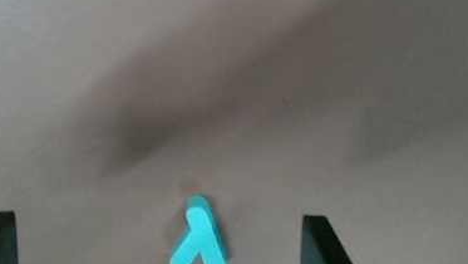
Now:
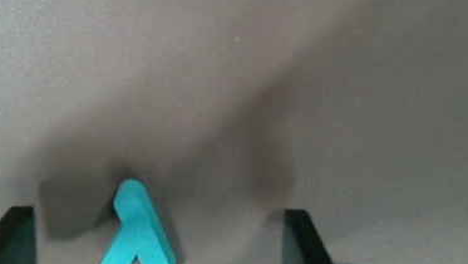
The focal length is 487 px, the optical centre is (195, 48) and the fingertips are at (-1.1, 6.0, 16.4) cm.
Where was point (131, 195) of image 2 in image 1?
[199, 209]
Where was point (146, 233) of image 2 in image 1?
[208, 236]
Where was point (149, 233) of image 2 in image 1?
[210, 235]
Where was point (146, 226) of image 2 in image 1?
[208, 231]
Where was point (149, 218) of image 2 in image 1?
[211, 224]
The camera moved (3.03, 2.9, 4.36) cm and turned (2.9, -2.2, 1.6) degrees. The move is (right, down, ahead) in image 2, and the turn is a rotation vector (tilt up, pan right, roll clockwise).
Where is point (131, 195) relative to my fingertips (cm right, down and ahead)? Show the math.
Match in image 1: (199, 209)
Lens distortion: small
With the camera's turn undone = (199, 209) rotated by (-2.9, 2.2, -1.6) degrees = (223, 237)
Disparity in x = 223 - 131 = 92 px
Pixels from centre = 223 - 195 = 28 px
Depth = (focal length * move right - pixels from centre * move ahead) / disparity = (487 * 3.03 - 28 * 4.36) / 92 = (1475.61 - 122.08) / 92 = 1353.53 / 92 = 14.7 cm
Right of the camera = (x - centre x) * depth / focal length = (131 - 195) * 14.7 / 487 = -1.9 cm
Down from the camera = (y - centre y) * depth / focal length = (195 - 48) * 14.7 / 487 = 4.4 cm
Offset = (right, down, depth) - fingertips = (-1.9, 4.4, 14.7) - (-1.1, 6.0, 16.4) = (-0.8, -1.6, -1.7) cm
Would closing now pinch that exact spot? maybe
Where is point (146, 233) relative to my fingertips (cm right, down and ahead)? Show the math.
Match in image 1: (208, 236)
Lens distortion: small
With the camera's turn undone = (208, 236) rotated by (-2.9, 2.2, -1.6) degrees = (233, 265)
Disparity in x = 233 - 146 = 87 px
Pixels from centre = 233 - 195 = 38 px
Depth = (focal length * move right - pixels from centre * move ahead) / disparity = (487 * 3.03 - 38 * 4.36) / 87 = (1475.61 - 165.68) / 87 = 1309.93 / 87 = 15.1 cm
Right of the camera = (x - centre x) * depth / focal length = (146 - 195) * 15.1 / 487 = -1.5 cm
Down from the camera = (y - centre y) * depth / focal length = (233 - 48) * 15.1 / 487 = 5.7 cm
Offset = (right, down, depth) - fingertips = (-1.5, 5.7, 15.1) - (-1.1, 6.0, 16.4) = (-0.4, -0.3, -1.3) cm
Would closing now pinch that exact spot? yes
